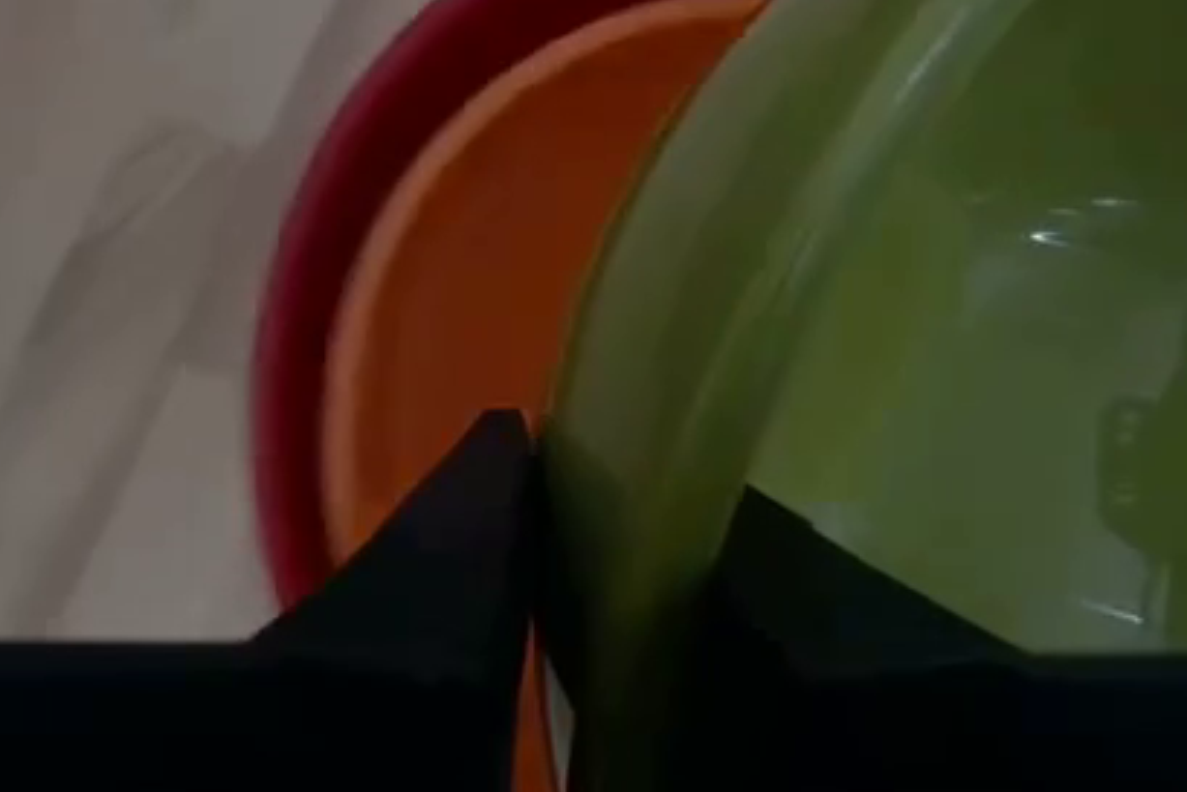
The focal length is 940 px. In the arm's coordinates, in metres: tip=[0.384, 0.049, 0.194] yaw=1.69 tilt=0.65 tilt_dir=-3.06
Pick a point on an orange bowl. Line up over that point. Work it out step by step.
Orange bowl: pixel (465, 282)
Where the gripper would land: (561, 446)
Offset right in the picture ≈ -0.010 m
Offset up in the picture ≈ 0.055 m
Picture right, in the arm's axes = (cos(yaw), sin(yaw)) = (cos(1.69), sin(1.69)) = (-0.119, 0.993)
Picture up, in the arm's axes = (-sin(yaw), cos(yaw)) = (-0.993, -0.119)
Move = offset right × picture right + offset up × picture up = -0.010 × (-0.119, 0.993) + 0.055 × (-0.993, -0.119) = (-0.053, -0.016) m
Target = tip + move = (0.384, 0.049) + (-0.053, -0.016) = (0.331, 0.033) m
Length of the move = √((-0.053)² + (-0.016)²) = 0.055 m
Lined up to begin with (within 0.02 m)? 0.055 ≥ 0.02, so no
